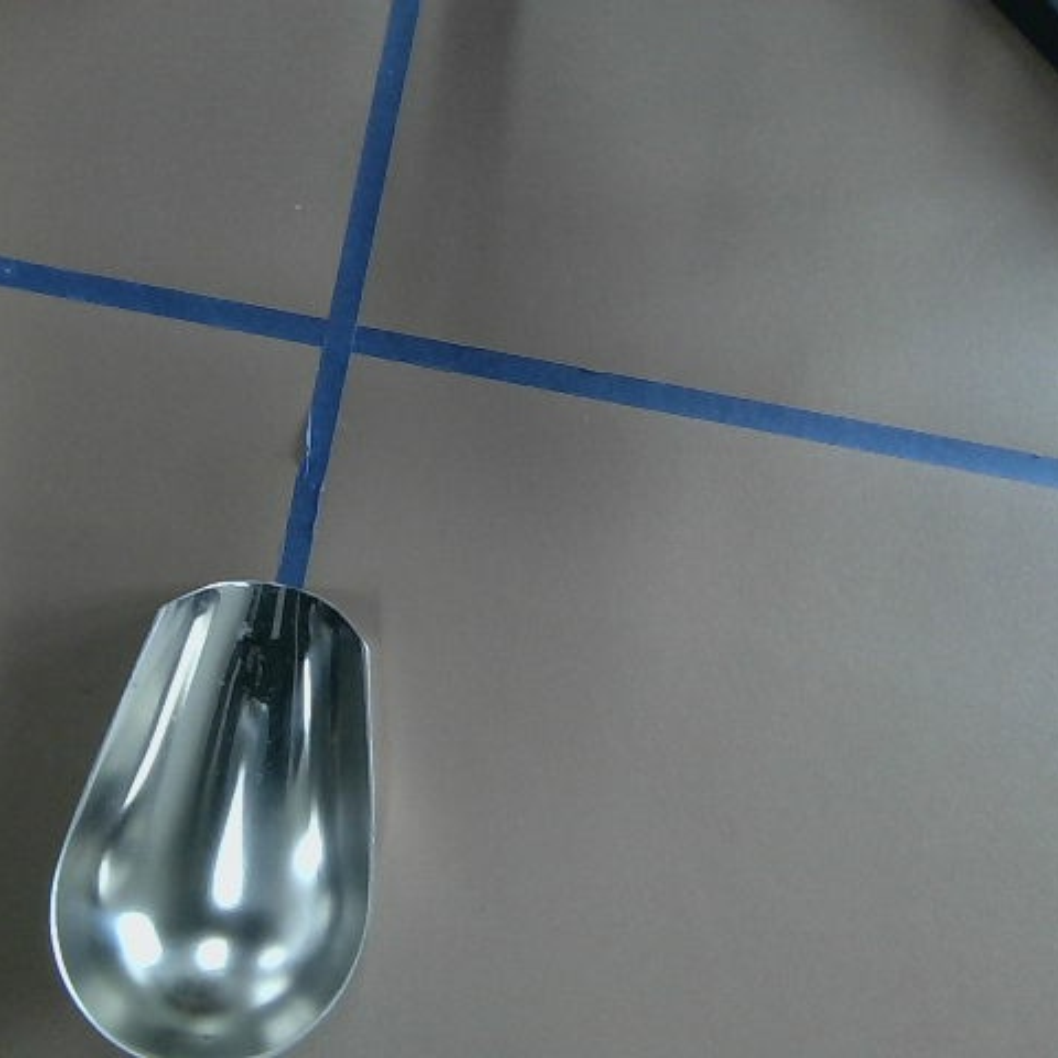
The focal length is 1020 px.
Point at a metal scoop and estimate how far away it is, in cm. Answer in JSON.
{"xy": [212, 880], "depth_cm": 32.4}
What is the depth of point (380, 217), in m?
0.36
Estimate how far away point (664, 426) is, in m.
0.35
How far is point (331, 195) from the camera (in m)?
0.36
